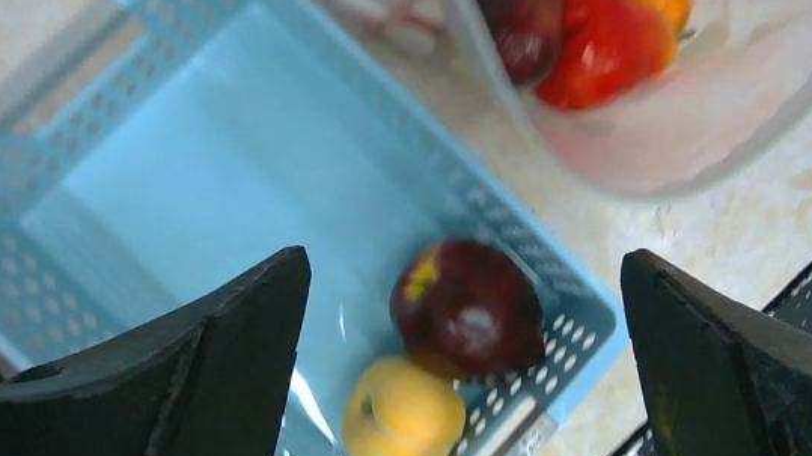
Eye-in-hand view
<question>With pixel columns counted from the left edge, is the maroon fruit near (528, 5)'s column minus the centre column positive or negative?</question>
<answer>positive</answer>
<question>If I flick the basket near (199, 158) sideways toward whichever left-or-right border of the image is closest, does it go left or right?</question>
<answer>left</answer>
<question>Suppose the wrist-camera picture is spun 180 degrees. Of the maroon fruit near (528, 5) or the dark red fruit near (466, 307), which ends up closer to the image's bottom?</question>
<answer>the maroon fruit</answer>
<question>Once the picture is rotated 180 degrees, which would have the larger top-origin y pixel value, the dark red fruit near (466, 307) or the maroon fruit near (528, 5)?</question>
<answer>the maroon fruit</answer>
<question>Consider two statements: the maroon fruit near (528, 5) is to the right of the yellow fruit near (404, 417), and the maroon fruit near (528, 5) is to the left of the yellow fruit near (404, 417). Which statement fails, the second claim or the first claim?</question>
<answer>the second claim</answer>
